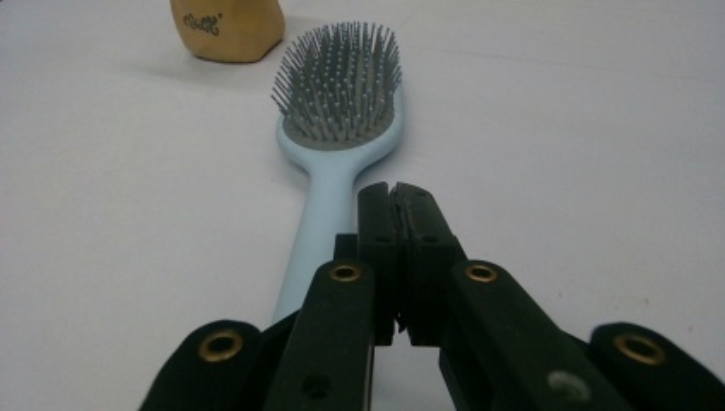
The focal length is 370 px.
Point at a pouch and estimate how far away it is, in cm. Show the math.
Location: (226, 29)
Endpoints: (178, 31), (284, 31)
Apparent size = 284 - 178 = 106 px
True size ~ 8.2 cm
Distance = focal length * true size / apparent size = 370 * 8.2 / 106 = 28.6 cm
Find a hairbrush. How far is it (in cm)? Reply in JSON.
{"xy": [337, 95], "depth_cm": 19.3}
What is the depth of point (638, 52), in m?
0.26
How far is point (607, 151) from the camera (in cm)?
19.4
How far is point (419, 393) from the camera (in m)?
0.12
